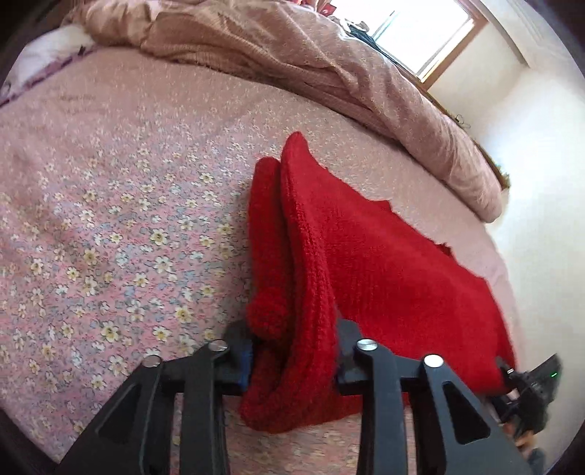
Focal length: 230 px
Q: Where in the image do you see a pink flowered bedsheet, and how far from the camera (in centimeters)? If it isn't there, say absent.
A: x=109, y=219, 11.6 cm
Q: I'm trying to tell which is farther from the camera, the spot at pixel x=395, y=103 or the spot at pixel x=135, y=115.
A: spot at pixel x=395, y=103
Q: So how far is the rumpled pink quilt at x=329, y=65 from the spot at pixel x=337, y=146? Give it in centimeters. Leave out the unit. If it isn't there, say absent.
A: 18.0
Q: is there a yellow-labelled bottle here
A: No.
